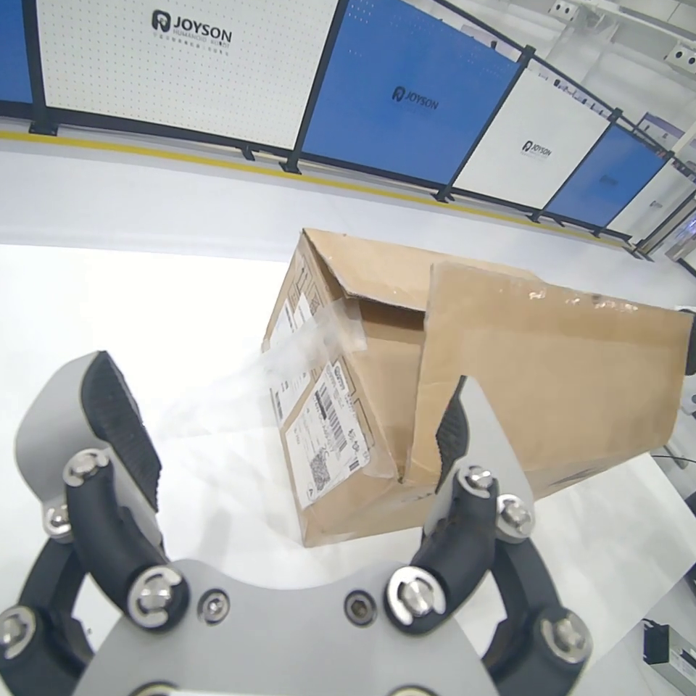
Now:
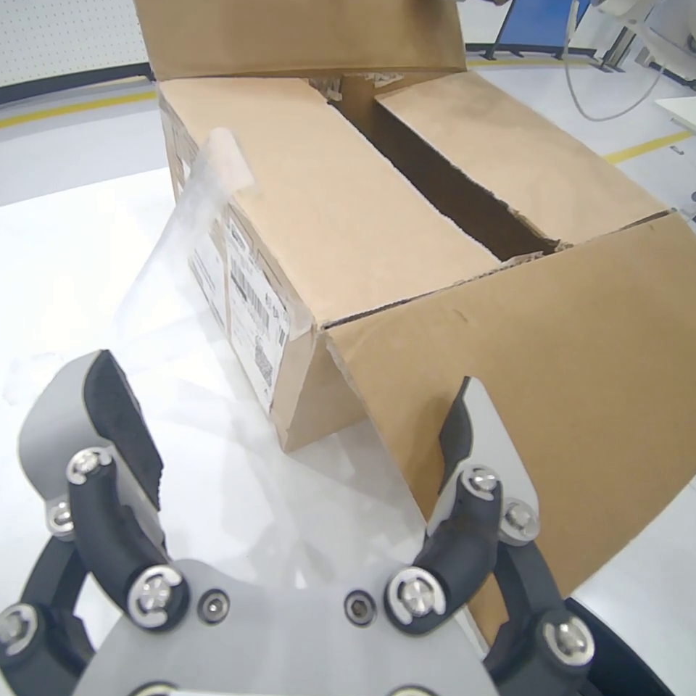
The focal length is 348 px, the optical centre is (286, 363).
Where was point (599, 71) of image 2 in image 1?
[630, 255]
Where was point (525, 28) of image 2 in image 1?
[572, 203]
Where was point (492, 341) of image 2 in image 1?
hidden
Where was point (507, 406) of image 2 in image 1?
hidden
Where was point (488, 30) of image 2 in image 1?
[538, 196]
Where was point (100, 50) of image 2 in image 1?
[211, 117]
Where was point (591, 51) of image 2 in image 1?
[627, 237]
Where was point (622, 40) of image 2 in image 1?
[658, 233]
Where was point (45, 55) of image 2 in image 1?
[164, 106]
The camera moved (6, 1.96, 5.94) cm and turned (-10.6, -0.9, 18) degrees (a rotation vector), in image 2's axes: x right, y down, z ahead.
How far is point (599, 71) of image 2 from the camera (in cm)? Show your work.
Same point in image 1: (630, 255)
Lens distortion: too large to triangulate
Estimated depth ≈ 366.9 cm
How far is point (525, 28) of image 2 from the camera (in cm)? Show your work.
Same point in image 1: (572, 203)
Lens distortion: too large to triangulate
Estimated depth ≈ 304.5 cm
